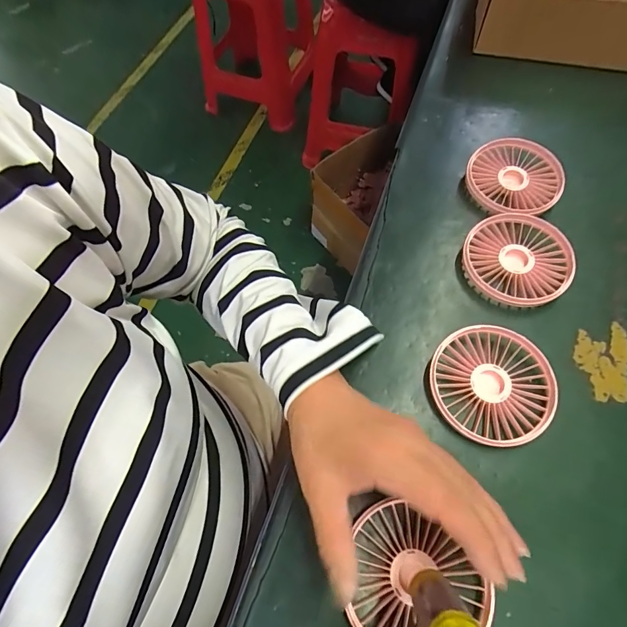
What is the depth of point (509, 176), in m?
0.38
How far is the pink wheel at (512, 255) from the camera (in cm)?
34.3
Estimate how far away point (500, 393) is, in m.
0.29
